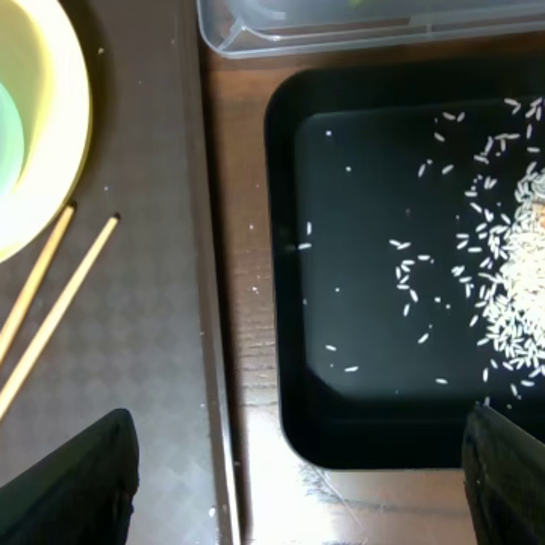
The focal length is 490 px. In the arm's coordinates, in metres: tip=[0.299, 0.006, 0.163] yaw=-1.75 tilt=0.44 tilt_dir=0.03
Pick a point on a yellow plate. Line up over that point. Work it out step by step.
Yellow plate: pixel (17, 35)
Going straight down, the gripper lands at: (323, 336)
Error right in the picture ≈ -0.172 m
Error up in the picture ≈ 0.167 m
Picture right, in the arm's axes = (cos(yaw), sin(yaw)) = (cos(-1.75), sin(-1.75)) = (-0.178, -0.984)
Picture up, in the arm's axes = (-sin(yaw), cos(yaw)) = (0.984, -0.178)
Move = error right · picture right + error up · picture up = -0.172 · (-0.178, -0.984) + 0.167 · (0.984, -0.178) = (0.195, 0.140) m
Target = tip + move = (0.299, 0.006) + (0.195, 0.140) = (0.494, 0.146) m
Distance to move = √(0.195² + 0.140²) = 0.240 m
Lined up already (within 0.02 m)? 0.240 ≥ 0.02, so no
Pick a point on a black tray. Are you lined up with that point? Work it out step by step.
Black tray: pixel (371, 418)
Going straight down, the gripper lands at: (323, 336)
Error right in the picture ≈ 0.026 m
Error up in the picture ≈ -0.044 m
Picture right, in the arm's axes = (cos(yaw), sin(yaw)) = (cos(-1.75), sin(-1.75)) = (-0.178, -0.984)
Picture up, in the arm's axes = (-sin(yaw), cos(yaw)) = (0.984, -0.178)
Move = error right · picture right + error up · picture up = 0.026 · (-0.178, -0.984) + (-0.044) · (0.984, -0.178) = (-0.048, -0.018) m
Target = tip + move = (0.299, 0.006) + (-0.048, -0.018) = (0.251, -0.012) m
Distance to move = √((-0.048)² + (-0.018)²) = 0.051 m
Lined up (within 0.02 m)? 0.051 ≥ 0.02, so no
